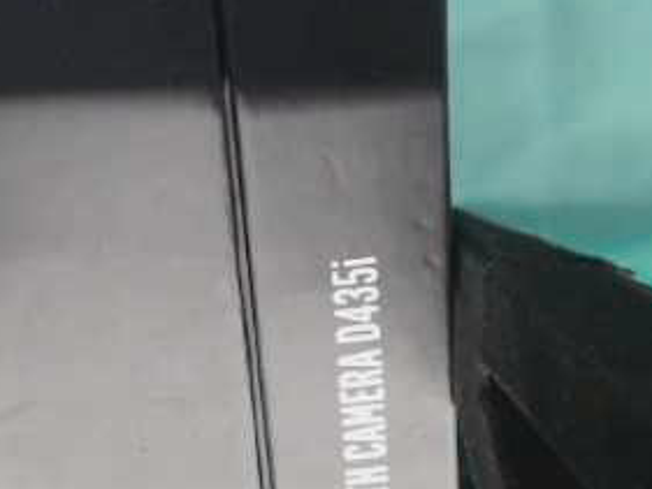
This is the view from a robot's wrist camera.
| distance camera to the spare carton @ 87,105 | 6 inches. |
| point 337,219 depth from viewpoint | 6 inches. |
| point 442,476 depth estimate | 7 inches. |
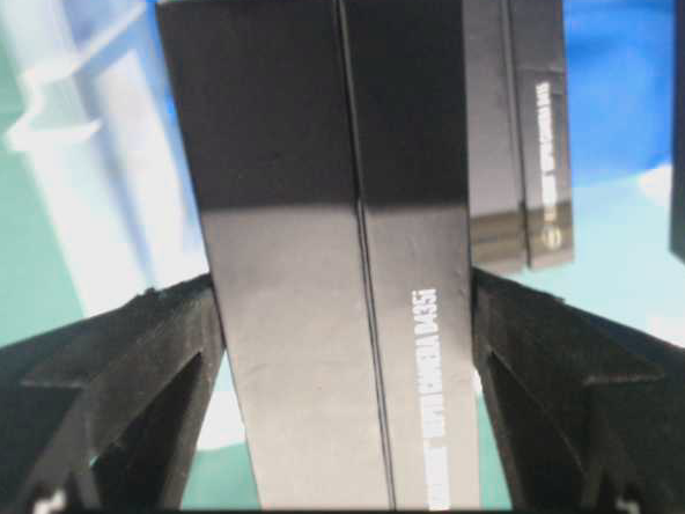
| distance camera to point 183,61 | 5 inches. |
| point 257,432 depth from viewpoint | 6 inches. |
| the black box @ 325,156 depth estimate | 5 inches. |
